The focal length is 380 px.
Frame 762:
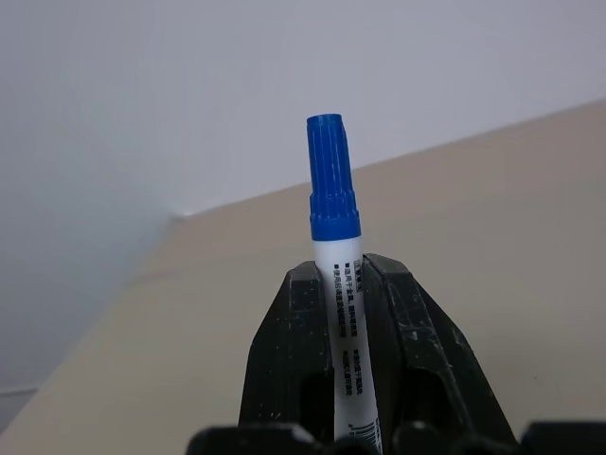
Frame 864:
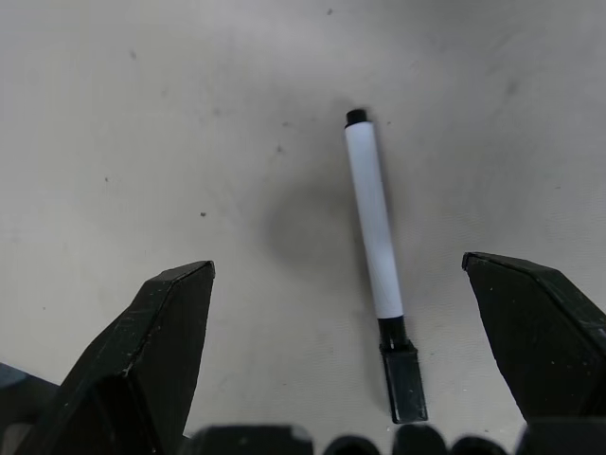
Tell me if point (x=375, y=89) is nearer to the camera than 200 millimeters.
yes
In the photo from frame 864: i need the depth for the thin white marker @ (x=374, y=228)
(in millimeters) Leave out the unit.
136
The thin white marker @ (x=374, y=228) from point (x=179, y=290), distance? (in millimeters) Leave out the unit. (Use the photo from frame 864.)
79
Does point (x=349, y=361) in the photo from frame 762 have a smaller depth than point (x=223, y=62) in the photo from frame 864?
yes
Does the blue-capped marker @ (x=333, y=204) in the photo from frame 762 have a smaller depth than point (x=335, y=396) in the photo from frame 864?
yes
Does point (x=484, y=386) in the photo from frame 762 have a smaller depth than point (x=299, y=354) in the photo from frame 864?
yes
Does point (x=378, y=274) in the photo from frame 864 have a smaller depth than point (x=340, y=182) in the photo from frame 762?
no
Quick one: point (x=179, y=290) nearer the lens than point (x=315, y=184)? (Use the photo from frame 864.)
yes
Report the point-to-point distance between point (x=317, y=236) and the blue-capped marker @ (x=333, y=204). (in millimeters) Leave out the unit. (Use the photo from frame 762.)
9
